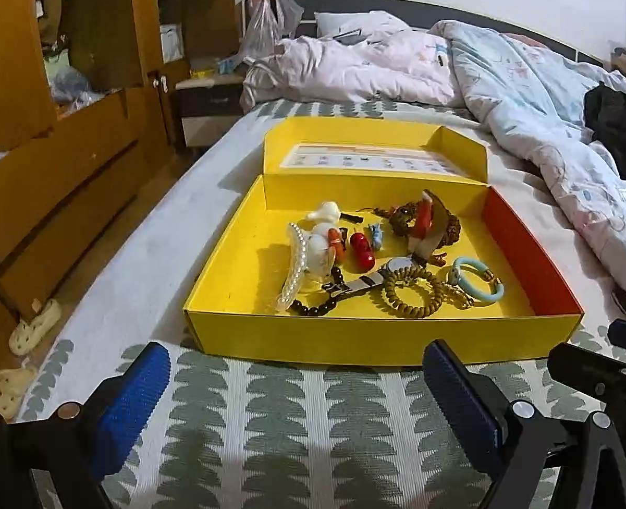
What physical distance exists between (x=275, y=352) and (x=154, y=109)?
1.60 meters

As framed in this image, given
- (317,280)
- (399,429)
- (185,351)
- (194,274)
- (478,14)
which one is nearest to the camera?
(399,429)

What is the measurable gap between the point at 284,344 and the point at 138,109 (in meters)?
1.21

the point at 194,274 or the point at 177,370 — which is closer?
the point at 177,370

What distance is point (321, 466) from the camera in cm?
19.5

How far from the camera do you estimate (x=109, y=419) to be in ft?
0.21

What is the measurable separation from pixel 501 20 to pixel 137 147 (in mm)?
1971

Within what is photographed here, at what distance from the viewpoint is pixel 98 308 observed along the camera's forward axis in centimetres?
30.8

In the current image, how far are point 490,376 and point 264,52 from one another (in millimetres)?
1399

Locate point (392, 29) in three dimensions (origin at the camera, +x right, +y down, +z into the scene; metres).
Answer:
(0.361, -0.962, 1.112)

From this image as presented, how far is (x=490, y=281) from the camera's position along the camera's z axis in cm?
31.6

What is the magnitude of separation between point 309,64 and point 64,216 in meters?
0.90

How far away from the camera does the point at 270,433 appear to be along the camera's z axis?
0.21 meters

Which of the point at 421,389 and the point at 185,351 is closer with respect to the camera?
the point at 421,389

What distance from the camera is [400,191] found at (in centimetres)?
42.7

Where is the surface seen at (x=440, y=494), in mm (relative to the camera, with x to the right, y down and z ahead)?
(95, 170, 170)

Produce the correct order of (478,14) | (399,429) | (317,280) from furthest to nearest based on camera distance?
(478,14), (317,280), (399,429)

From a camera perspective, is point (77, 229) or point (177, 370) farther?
point (77, 229)

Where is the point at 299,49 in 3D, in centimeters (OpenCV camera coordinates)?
(-3.1, -65.6, 88.3)

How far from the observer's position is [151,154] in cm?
142.0

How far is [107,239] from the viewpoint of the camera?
106.3 cm

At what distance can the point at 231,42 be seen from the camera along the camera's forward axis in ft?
4.90

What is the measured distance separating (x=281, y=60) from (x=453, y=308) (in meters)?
0.94
